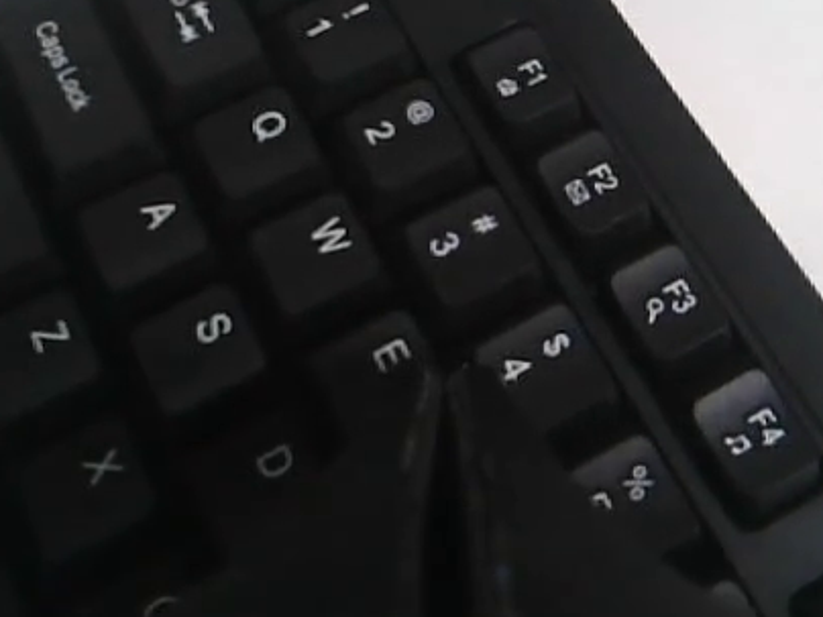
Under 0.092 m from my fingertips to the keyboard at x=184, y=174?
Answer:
Yes.
